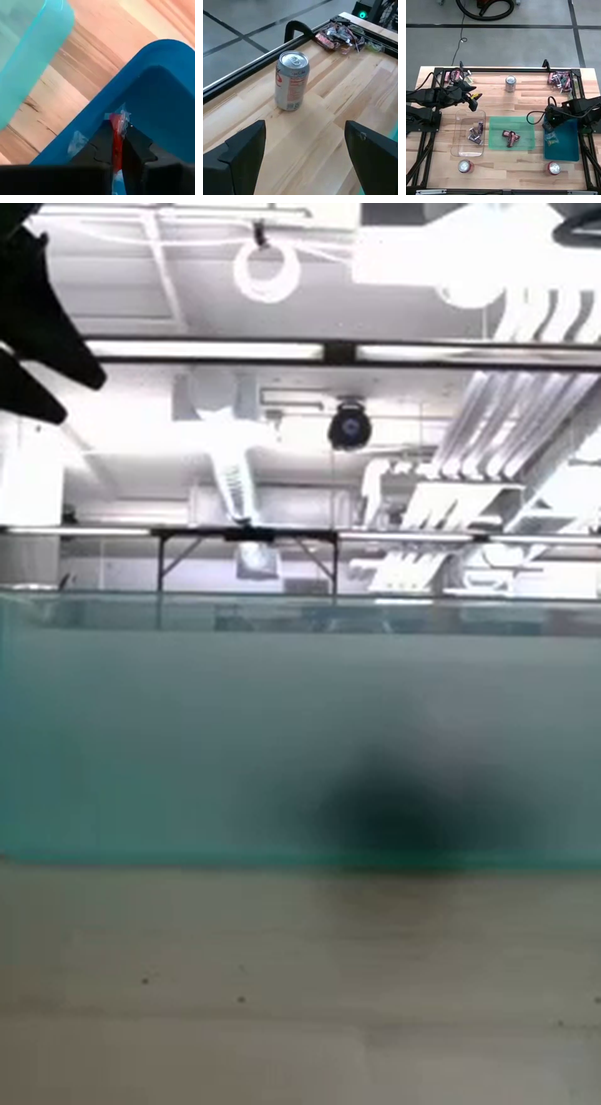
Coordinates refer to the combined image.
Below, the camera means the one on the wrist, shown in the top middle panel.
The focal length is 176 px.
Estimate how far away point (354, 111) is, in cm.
42.2
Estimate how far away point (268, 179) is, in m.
0.302
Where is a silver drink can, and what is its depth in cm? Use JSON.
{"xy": [291, 80], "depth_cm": 32.6}
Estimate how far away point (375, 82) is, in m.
0.501
